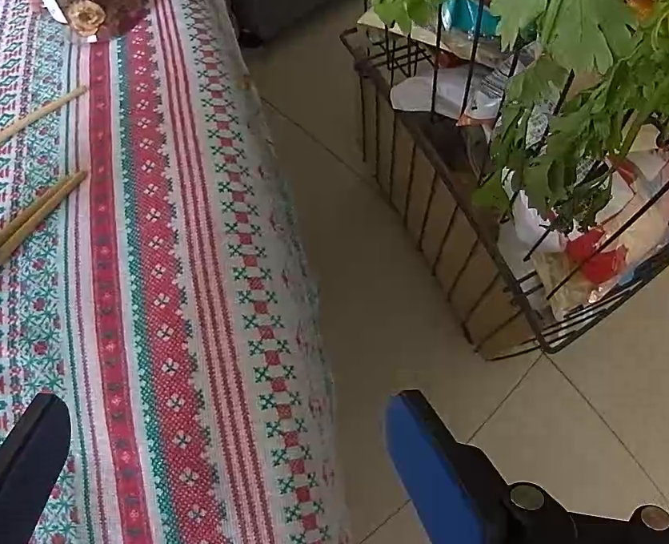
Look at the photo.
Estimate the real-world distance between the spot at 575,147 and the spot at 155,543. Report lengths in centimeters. roughly 20.1 cm
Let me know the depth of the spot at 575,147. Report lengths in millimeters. roughly 133 mm
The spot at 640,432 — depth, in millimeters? roughly 495 mm
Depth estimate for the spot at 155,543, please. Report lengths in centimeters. roughly 16.1 cm
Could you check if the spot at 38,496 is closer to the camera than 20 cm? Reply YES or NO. YES
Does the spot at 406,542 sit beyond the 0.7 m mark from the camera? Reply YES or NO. NO
